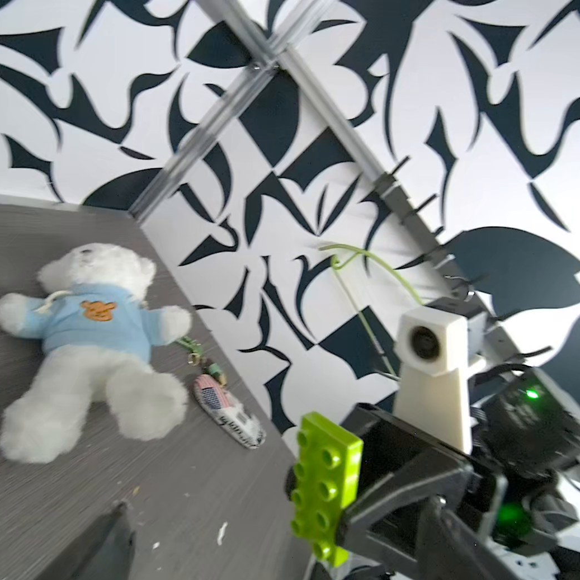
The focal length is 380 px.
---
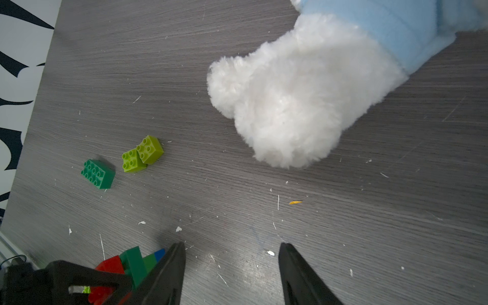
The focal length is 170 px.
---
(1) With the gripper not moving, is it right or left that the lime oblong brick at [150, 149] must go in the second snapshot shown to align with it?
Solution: right
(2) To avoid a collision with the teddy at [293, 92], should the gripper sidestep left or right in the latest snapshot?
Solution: left
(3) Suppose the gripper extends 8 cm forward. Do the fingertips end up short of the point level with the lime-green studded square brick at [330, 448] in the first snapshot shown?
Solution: no
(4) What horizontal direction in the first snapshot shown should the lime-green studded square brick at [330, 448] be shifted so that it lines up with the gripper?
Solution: left
